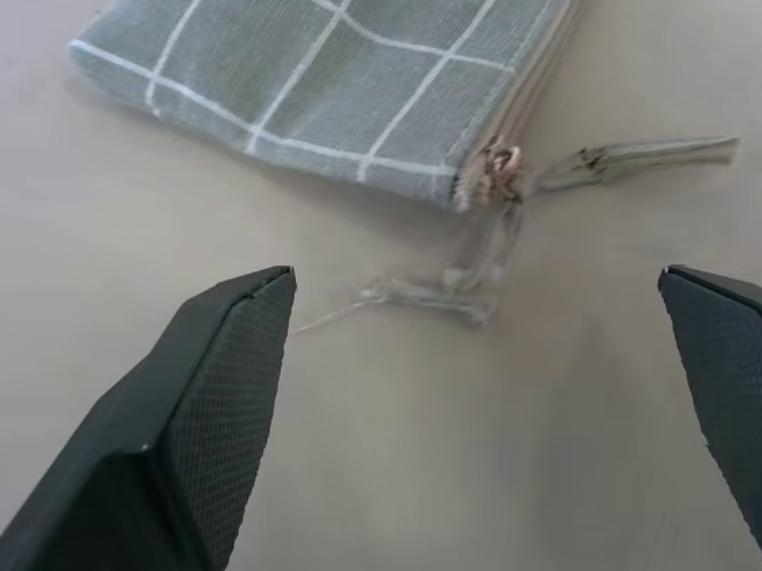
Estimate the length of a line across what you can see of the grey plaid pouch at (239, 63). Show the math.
Actual size ≈ 12.4 cm
Endpoints: (74, 63), (544, 63)
Size in the image = 544 - 74 = 470 px
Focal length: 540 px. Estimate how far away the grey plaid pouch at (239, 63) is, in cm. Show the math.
Distance from the camera = focal length × actual size / size in the image = 540 × 12.4 / 470 = 14.2 cm
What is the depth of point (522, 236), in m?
0.124
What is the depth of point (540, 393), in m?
0.104
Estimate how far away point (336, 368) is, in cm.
10.6
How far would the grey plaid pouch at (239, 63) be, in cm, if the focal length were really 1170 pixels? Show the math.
Distance from the camera = focal length × actual size / size in the image = 1170 × 12.4 / 470 = 30.9 cm
